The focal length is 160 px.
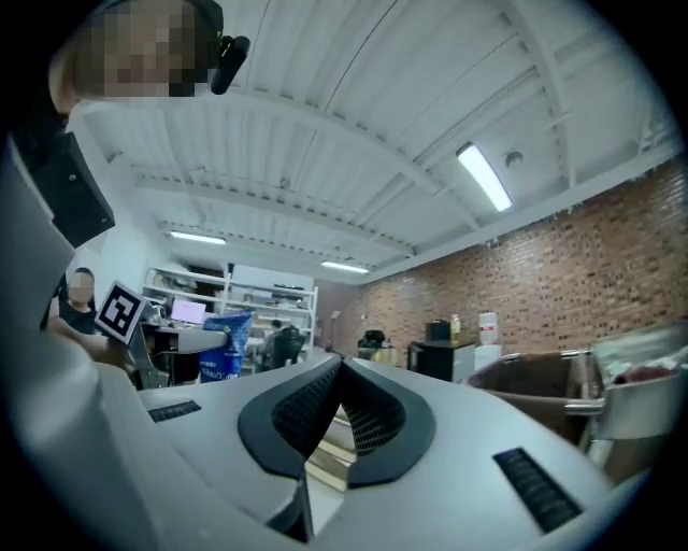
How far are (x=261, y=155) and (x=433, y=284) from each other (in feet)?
14.457

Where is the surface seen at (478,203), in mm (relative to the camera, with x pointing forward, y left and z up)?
(2351, -2697, 1455)

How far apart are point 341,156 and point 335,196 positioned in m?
0.817

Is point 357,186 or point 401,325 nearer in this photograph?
point 357,186

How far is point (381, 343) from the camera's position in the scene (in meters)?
2.809

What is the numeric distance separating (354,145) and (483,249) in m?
3.161

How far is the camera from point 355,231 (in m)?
3.569

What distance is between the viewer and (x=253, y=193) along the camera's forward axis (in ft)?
8.483

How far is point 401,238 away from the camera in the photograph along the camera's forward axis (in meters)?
3.916

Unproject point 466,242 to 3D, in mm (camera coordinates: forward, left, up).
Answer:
(3014, -2860, 836)

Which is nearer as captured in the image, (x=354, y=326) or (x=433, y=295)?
(x=433, y=295)

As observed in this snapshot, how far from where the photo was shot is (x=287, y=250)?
4.894 metres

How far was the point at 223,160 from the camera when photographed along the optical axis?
186.9 centimetres

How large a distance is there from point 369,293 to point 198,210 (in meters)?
5.986

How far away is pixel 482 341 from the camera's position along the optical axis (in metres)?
2.302

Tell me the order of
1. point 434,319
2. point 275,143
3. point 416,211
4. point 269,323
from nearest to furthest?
point 275,143
point 416,211
point 434,319
point 269,323

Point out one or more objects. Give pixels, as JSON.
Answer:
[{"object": "blue packet", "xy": [223, 364]}]

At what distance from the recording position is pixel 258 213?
10.847 ft
